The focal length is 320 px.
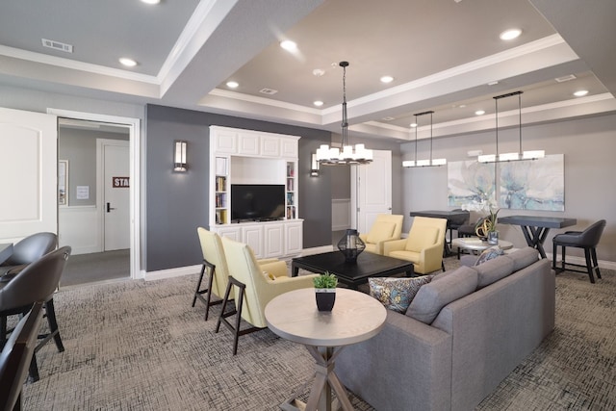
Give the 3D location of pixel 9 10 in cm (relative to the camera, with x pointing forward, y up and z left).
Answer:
(280, 173, 264)

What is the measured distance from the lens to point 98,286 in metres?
4.56

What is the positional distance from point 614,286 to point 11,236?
801 cm

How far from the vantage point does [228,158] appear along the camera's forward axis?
17.7 feet

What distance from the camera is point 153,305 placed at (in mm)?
3834

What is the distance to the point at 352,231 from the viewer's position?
401 centimetres

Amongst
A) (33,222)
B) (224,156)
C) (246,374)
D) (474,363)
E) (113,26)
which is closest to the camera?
(474,363)

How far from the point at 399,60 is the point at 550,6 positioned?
1.75 metres

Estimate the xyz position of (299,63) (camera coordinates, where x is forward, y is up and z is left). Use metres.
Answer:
(3.91, 1.76, 0.10)

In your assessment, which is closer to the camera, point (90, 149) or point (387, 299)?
point (387, 299)

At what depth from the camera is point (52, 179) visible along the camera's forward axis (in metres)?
4.14

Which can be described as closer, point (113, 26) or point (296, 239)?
point (113, 26)

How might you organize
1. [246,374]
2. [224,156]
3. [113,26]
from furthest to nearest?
[224,156]
[113,26]
[246,374]

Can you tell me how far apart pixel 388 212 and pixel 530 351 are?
204 inches

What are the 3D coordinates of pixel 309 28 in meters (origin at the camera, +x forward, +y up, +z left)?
(3.08, 1.72, -0.01)

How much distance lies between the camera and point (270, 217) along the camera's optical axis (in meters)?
5.98

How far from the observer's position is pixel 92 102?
14.9ft

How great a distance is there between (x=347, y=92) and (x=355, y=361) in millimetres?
4138

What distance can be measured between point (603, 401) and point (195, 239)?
501 cm

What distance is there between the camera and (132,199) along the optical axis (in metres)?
4.93

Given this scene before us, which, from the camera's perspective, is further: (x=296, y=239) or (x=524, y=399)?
(x=296, y=239)

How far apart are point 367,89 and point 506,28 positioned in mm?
2139

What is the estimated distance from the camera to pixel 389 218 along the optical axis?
5684 millimetres
